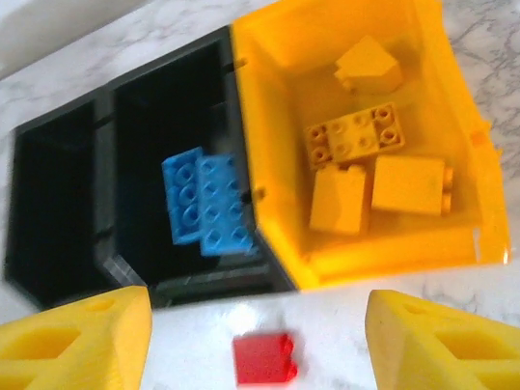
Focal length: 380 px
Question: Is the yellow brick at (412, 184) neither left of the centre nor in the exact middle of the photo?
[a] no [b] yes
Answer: [b] yes

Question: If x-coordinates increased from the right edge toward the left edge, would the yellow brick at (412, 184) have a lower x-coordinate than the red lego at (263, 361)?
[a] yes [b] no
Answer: [a] yes

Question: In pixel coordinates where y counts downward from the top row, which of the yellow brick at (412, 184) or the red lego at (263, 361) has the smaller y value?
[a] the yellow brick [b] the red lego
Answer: [a] the yellow brick

